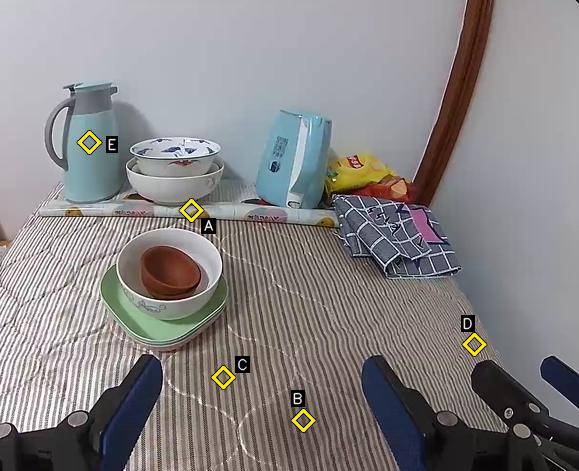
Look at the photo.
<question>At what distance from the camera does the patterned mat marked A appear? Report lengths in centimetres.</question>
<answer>That's 50.3 cm.</answer>
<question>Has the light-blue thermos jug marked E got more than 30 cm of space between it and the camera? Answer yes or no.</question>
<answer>Yes.</answer>
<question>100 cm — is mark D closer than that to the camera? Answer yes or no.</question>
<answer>Yes.</answer>
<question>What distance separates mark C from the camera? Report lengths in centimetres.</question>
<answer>Looks like 28.3 cm.</answer>
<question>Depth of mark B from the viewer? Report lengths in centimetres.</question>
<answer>26.4 cm from the camera.</answer>
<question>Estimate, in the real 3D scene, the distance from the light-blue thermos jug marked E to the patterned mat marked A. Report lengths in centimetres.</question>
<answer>Around 24.3 cm.</answer>
